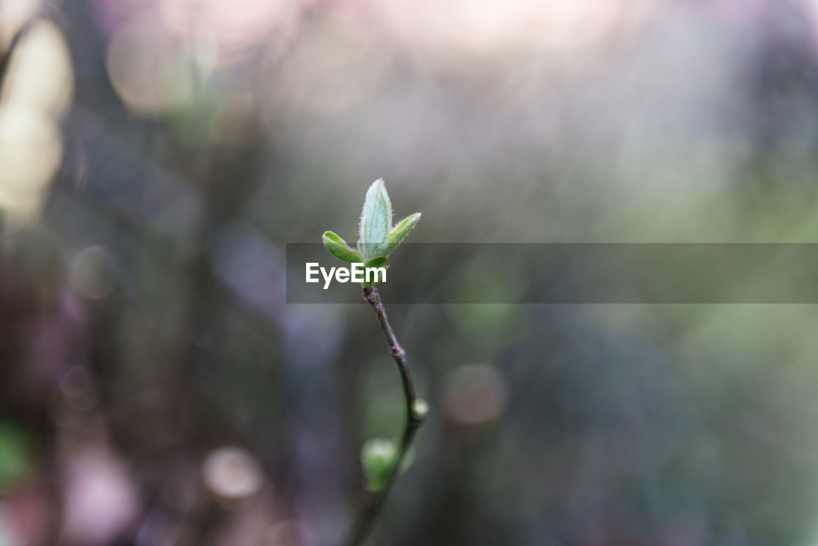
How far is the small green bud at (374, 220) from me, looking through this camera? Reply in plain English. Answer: Roughly 4 inches.
